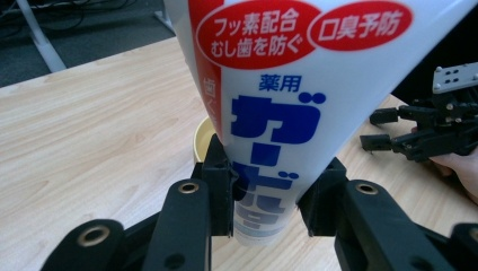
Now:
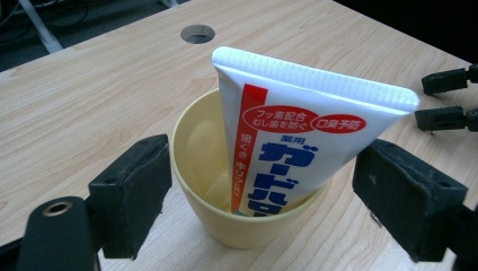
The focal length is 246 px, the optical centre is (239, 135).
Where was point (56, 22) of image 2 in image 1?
[50, 24]
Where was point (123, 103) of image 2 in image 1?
[138, 112]
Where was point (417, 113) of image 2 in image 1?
[361, 137]
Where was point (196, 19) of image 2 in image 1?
hidden
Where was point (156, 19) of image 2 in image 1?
[164, 45]
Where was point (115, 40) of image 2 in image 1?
[130, 59]
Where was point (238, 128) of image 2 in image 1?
moved
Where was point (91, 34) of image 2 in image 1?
[85, 40]
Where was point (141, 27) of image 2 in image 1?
[152, 50]
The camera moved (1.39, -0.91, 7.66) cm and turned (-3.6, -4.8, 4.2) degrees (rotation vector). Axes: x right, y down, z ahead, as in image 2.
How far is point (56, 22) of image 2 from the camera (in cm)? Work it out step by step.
In image 1: (50, 24)
Lens distortion: small
With the camera's turn undone = (50, 24) rotated by (3.6, 4.8, -4.2) degrees = (68, 25)
Shift in x = 68 − 56 = 12 px
Pixels from centre = 68 − 239 = -171 px
Depth = (focal length × move right − pixels from centre × move ahead) / shift = (246 × 1.39 − (-171) × 7.66) / 12 = (341.94 − (-1309.86)) / 12 = 1651.8 / 12 = 137.7 cm
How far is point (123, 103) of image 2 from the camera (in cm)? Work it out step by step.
In image 1: (138, 112)
Lens distortion: small
With the camera's turn undone = (138, 112) rotated by (3.6, 4.8, -4.2) degrees = (159, 104)
Shift in x = 159 − 123 = 36 px
Pixels from centre = 159 − 239 = -80 px
Depth = (focal length × move right − pixels from centre × move ahead) / shift = (246 × 1.39 − (-80) × 7.66) / 36 = (341.94 − (-612.8)) / 36 = 954.74 / 36 = 26.5 cm
